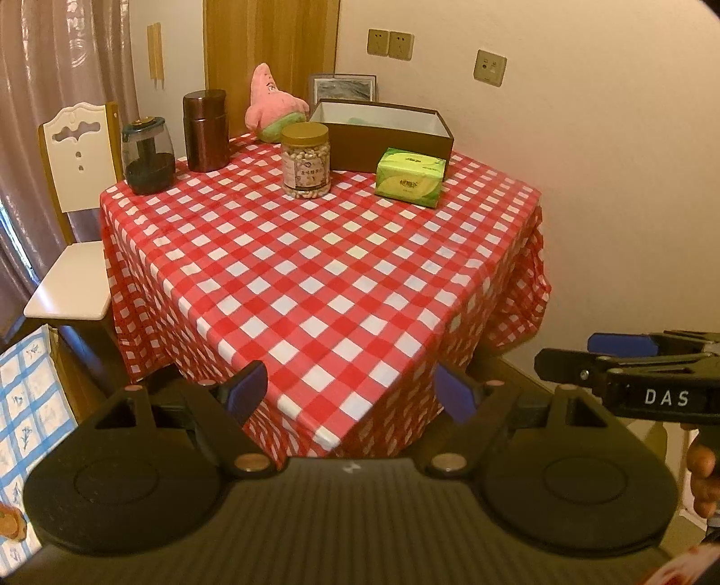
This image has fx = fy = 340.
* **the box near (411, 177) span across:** 13cm.
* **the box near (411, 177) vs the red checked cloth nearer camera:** The red checked cloth.
